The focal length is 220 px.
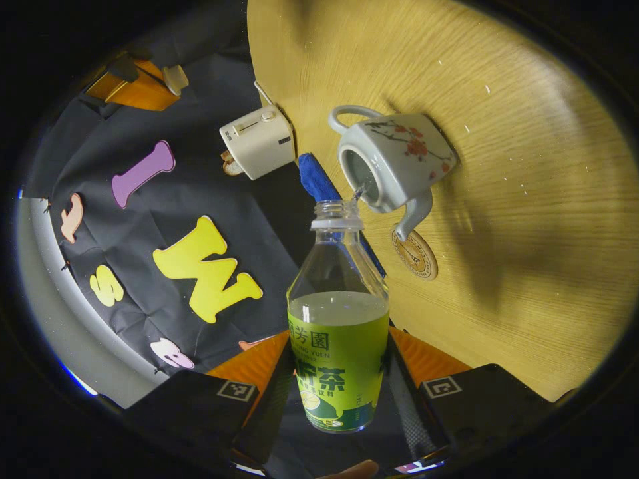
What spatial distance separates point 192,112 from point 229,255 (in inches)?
20.38

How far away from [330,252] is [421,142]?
8.6 centimetres

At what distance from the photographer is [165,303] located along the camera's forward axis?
572 millimetres

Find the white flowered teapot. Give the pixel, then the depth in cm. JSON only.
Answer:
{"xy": [399, 163], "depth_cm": 9.3}

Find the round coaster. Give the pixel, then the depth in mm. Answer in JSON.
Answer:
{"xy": [415, 254], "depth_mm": 247}

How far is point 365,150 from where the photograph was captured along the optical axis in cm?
9.8

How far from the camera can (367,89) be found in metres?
0.140

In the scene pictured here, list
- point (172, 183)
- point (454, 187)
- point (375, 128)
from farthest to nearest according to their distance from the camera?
1. point (172, 183)
2. point (454, 187)
3. point (375, 128)

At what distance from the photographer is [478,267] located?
0.467 feet

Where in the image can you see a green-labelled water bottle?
(338, 319)

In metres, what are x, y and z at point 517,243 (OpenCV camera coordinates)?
(0.125, 0.002, 0.089)

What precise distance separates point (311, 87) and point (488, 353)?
0.477 meters

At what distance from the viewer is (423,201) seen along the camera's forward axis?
113 millimetres

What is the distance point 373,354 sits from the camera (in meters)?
0.092

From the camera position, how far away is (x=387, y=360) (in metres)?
0.102

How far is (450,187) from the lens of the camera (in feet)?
0.434

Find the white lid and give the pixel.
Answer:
(175, 78)

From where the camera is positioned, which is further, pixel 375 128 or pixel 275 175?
pixel 275 175

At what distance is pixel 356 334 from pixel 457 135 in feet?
0.465

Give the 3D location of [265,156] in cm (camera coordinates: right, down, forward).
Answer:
(-12.2, -20.7, 42.0)

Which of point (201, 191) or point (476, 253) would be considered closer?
point (476, 253)
